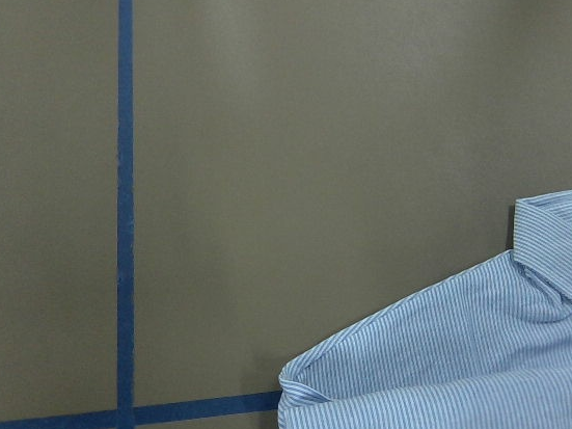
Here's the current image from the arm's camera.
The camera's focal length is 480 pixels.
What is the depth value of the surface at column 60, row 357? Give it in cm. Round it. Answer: I'd say 29 cm.
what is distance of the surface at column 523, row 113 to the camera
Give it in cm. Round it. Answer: 34 cm from the camera.
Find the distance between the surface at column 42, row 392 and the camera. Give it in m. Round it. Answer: Its depth is about 0.28 m.
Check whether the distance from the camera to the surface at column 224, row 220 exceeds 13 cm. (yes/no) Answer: yes
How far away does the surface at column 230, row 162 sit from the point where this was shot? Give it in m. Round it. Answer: 0.32 m from the camera.
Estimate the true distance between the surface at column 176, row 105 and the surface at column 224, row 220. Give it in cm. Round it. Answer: It comes to 9 cm.
